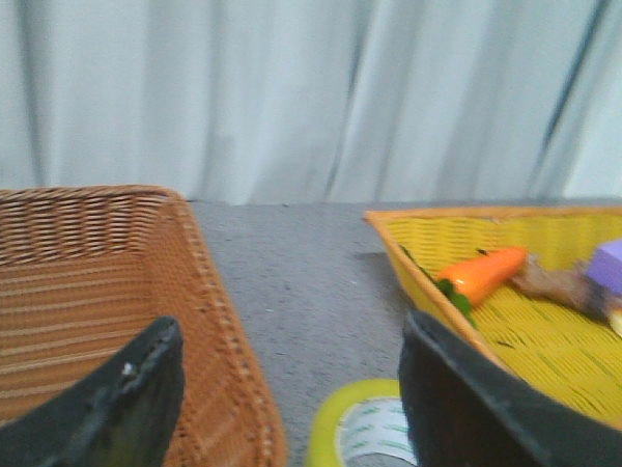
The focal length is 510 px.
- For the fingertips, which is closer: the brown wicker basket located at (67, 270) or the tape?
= tape
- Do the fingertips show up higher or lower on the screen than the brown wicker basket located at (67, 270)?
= lower
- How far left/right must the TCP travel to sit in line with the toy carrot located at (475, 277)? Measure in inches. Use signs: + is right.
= 7
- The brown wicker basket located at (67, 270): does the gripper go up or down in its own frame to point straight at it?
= down
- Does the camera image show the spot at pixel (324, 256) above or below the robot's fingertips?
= above
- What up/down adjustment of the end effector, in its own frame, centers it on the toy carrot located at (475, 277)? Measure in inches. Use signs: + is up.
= -5
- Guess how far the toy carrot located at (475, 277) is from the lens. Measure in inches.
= 18
